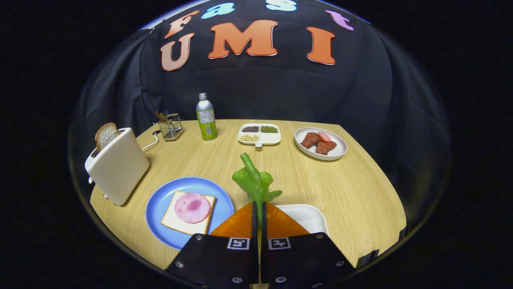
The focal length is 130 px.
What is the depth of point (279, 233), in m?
0.079
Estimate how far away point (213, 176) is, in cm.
32.6
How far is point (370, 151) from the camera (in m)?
0.716
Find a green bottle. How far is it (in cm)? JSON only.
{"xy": [203, 106], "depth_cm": 40.5}
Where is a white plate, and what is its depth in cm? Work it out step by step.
Location: (267, 137)
Edge pixels: (238, 134), (280, 135)
Span in pixels = sqrt((280 - 238)**2 + (135 - 134)**2) = 42 px
Actual span ~ 16.3 cm
Distance from the camera = focal length * actual span / span in pixels = 130 * 16.3 / 42 = 50.5 cm
